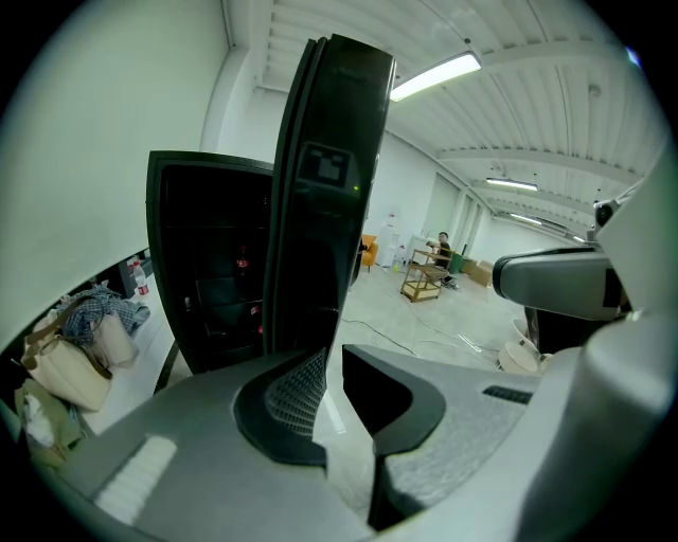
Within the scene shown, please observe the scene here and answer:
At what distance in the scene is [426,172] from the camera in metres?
3.101

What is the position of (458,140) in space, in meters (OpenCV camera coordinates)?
(2.298, -2.404, 2.104)

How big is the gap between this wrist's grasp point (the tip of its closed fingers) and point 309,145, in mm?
128

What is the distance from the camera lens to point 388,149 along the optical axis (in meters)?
2.606

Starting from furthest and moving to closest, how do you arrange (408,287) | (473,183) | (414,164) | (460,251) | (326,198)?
1. (460,251)
2. (473,183)
3. (414,164)
4. (408,287)
5. (326,198)

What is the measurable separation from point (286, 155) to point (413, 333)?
1.748 metres

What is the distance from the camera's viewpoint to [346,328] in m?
1.376

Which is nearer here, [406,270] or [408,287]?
[408,287]

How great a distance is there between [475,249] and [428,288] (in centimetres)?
457.3

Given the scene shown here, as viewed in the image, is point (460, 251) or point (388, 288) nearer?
point (388, 288)

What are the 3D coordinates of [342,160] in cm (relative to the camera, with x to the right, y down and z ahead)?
(0.3, -6.1, 8.2)

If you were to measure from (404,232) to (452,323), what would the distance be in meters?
2.346

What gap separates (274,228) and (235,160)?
0.334m

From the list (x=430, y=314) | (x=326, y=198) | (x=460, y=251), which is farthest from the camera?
(x=460, y=251)

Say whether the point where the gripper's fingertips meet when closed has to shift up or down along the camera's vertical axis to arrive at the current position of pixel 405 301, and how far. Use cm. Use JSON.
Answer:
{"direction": "down", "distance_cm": 42.0}

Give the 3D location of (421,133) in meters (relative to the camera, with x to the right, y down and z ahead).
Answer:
(1.672, -2.644, 2.404)

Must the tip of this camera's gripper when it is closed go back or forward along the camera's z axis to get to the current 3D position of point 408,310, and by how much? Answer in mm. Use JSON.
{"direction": "forward", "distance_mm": 1741}

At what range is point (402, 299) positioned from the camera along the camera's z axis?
213.3 centimetres

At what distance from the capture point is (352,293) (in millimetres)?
2023

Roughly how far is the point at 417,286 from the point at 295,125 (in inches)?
88.67

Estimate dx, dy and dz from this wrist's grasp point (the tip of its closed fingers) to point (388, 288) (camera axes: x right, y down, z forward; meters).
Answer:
(0.786, 0.279, 2.274)

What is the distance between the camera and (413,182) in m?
3.085

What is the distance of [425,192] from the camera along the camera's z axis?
3.306 m

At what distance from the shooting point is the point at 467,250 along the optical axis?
5020mm

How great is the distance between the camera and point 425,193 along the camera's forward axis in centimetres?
331.3

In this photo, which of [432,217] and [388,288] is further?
[432,217]

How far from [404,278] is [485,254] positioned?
4.898m
